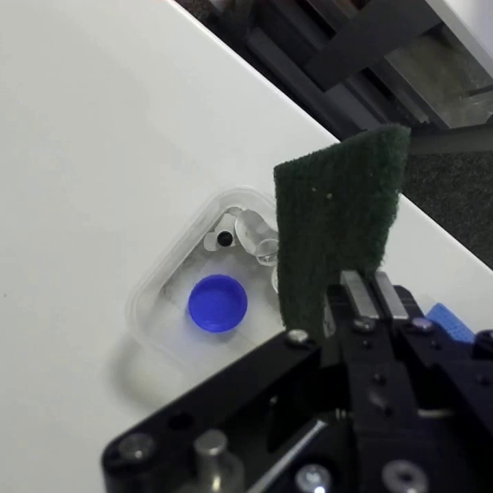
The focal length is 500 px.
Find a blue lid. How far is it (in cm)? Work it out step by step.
Pixel: (217, 298)
Opposite edges: (188, 303), (246, 303)
Apparent size = 246 - 188 = 58 px
True size ~ 3.8 cm
Distance from the camera = focal length * true size / apparent size = 500 * 3.8 / 58 = 32.8 cm
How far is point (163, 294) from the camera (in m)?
0.335
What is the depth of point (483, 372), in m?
0.103
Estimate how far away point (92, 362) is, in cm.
33.6
